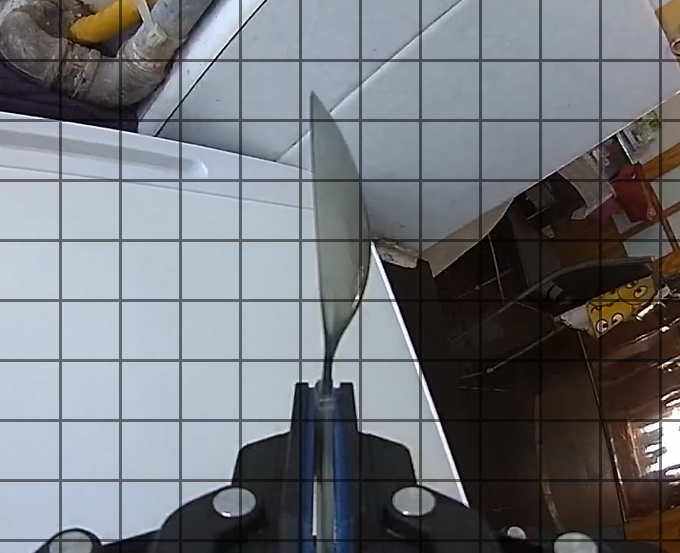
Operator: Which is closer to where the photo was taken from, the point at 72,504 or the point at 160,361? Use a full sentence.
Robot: For the point at 72,504 versus the point at 160,361, closer to the camera is the point at 72,504.
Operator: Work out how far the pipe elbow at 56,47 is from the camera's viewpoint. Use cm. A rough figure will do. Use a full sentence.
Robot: The pipe elbow at 56,47 is at a depth of 26 centimeters.
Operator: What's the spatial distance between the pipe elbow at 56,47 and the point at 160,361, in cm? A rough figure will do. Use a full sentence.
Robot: The segment joining the pipe elbow at 56,47 and the point at 160,361 has a length of 20 centimeters.
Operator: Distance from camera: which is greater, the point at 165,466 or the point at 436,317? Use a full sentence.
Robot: Between the point at 165,466 and the point at 436,317, the object deeper in the scene is the point at 436,317.
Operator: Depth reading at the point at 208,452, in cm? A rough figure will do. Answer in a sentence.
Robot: The camera's distance to the point at 208,452 comes out to 21 centimeters.
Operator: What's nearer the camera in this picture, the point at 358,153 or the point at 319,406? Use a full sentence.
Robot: For the point at 358,153 versus the point at 319,406, closer to the camera is the point at 319,406.
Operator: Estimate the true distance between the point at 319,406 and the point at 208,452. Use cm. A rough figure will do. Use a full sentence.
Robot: A straight line from the point at 319,406 to the point at 208,452 would be 13 centimeters long.
